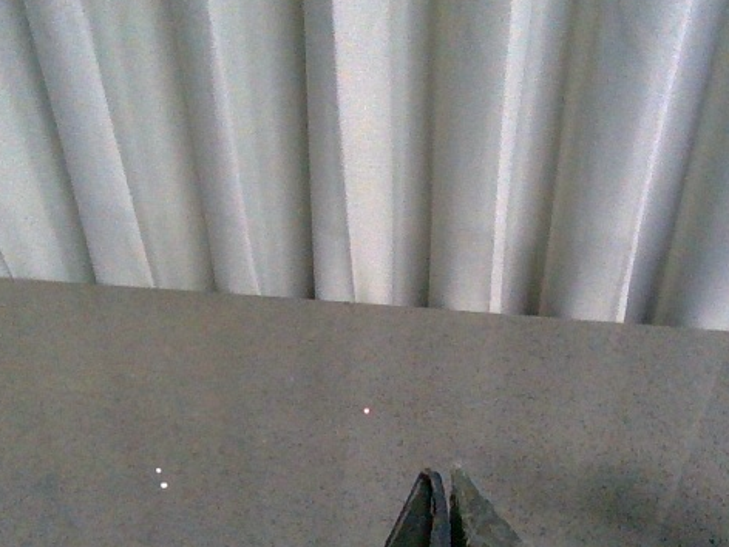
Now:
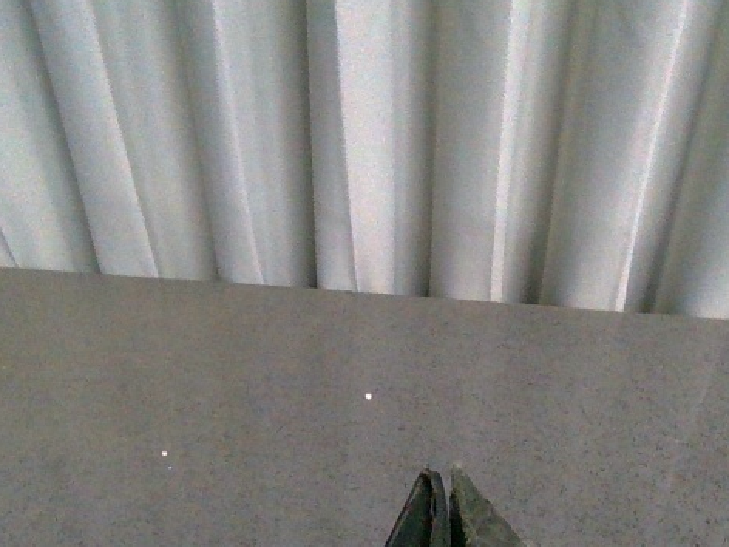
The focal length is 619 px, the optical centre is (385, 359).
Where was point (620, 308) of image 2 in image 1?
[620, 319]
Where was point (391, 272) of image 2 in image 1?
[389, 283]
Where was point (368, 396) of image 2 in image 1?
[366, 410]
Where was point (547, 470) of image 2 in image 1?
[548, 487]
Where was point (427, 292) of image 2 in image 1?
[425, 303]
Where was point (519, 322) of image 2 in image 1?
[519, 334]
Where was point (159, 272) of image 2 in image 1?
[155, 283]
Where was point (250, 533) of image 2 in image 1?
out of view
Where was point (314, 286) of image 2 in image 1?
[312, 297]
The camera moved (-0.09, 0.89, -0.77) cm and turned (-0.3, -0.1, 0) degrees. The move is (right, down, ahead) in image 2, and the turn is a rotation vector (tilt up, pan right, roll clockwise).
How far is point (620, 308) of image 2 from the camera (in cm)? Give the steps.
Match in image 1: (620, 319)
Lens distortion: small
With the camera's turn undone = (620, 319) rotated by (0.3, 0.1, 0) degrees = (621, 316)
Parallax in y = 316 − 308 = 8 px, too small to triangulate
Depth by eye ≈ 68.6 cm
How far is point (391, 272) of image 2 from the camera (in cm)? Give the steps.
Match in image 1: (389, 283)
Lens distortion: small
With the camera's turn undone = (389, 283) rotated by (0.3, 0.1, 0) degrees = (390, 280)
Parallax in y = 280 − 272 = 8 px, too small to triangulate
Depth by eye ≈ 68.6 cm
